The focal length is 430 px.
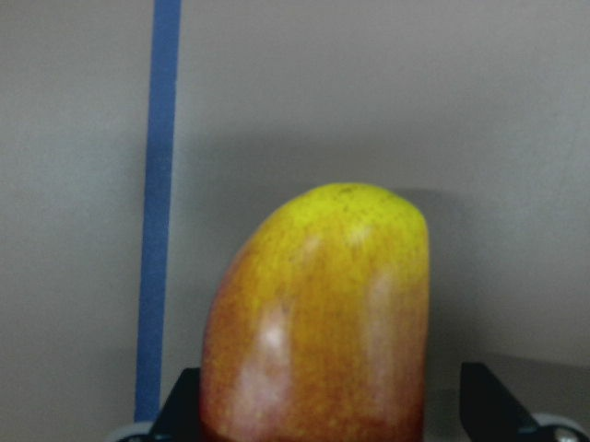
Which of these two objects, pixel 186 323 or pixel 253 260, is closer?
pixel 253 260

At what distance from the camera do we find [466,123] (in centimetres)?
14.4

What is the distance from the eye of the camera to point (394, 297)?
10.5 centimetres

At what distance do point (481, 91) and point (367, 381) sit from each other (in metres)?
0.10

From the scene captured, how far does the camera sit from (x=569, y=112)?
140 mm

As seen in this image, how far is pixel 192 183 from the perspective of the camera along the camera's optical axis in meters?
0.16

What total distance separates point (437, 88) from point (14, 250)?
0.17 metres

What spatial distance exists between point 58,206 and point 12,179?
0.85 inches

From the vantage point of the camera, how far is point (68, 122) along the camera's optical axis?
161mm

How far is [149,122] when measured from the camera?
15.7cm

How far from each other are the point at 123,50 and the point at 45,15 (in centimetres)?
3.4

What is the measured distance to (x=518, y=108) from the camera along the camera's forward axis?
14.1 centimetres

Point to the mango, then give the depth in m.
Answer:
[323, 322], 0.101 m

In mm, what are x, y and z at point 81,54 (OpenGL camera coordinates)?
(-80, 62, -158)

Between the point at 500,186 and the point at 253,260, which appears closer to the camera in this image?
the point at 253,260

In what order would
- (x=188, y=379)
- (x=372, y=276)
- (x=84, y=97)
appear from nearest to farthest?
(x=372, y=276) → (x=188, y=379) → (x=84, y=97)

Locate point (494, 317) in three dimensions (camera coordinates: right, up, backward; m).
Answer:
(0.068, -0.033, -0.147)

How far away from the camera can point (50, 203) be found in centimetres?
16.4
